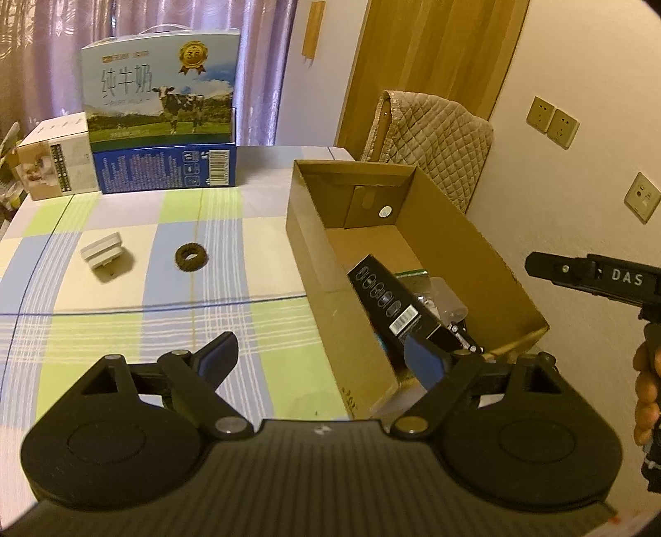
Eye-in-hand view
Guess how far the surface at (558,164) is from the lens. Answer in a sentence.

It's roughly 24.5 in from the lens.

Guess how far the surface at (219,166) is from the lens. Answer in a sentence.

It's roughly 20.7 in from the lens.

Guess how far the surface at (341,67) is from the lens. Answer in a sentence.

It's roughly 27.4 in from the lens.

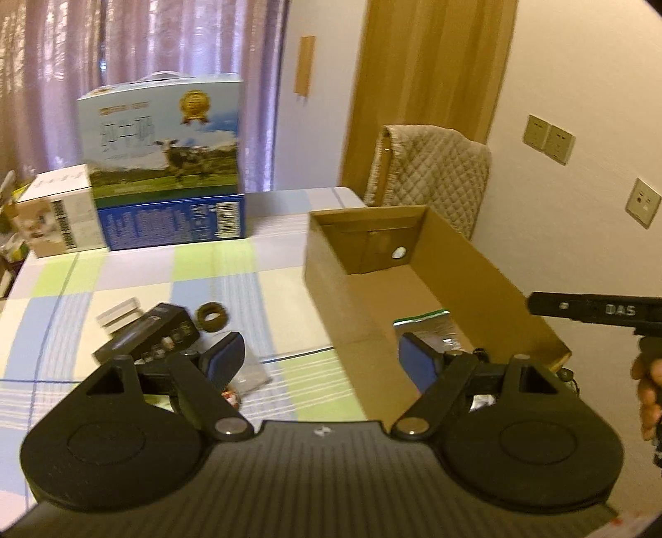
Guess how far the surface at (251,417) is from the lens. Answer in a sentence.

It's roughly 12.6 in from the lens.

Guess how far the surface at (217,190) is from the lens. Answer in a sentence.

It's roughly 19.5 in from the lens.

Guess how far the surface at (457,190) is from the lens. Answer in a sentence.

It's roughly 34.1 in from the lens.

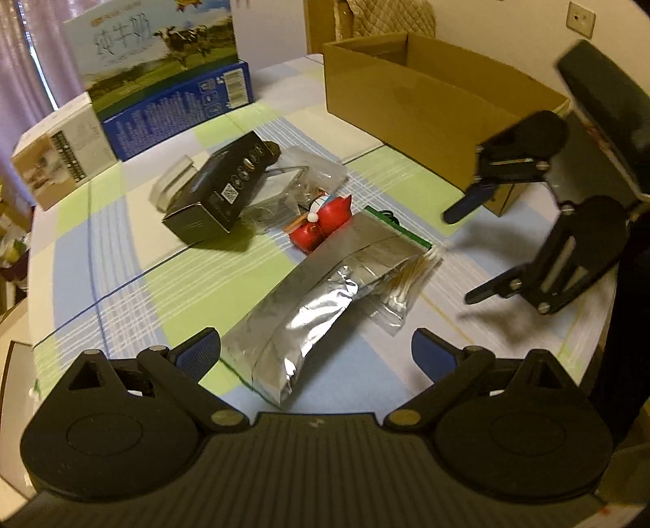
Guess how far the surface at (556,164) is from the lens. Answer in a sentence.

It's roughly 6.4 in from the lens.

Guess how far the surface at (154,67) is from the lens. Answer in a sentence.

It's roughly 14.7 in from the lens.

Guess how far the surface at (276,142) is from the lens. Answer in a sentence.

It's roughly 17.2 in from the lens.

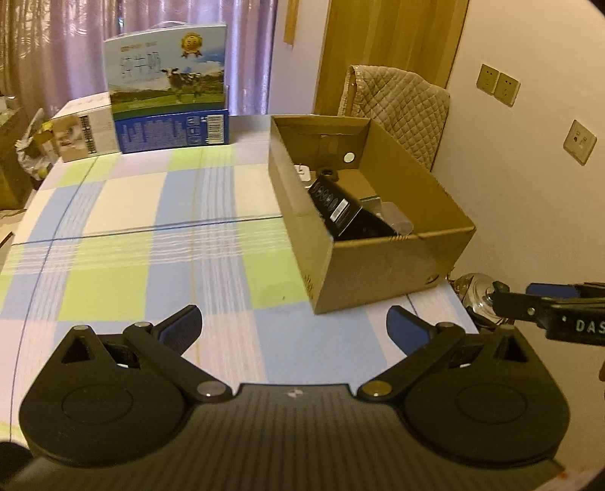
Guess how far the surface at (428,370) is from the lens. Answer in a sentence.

It's roughly 2.6 in from the lens.

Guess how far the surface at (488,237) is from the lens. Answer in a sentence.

It's roughly 30.6 in from the lens.

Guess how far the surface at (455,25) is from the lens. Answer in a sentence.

It's roughly 25.4 in from the lens.

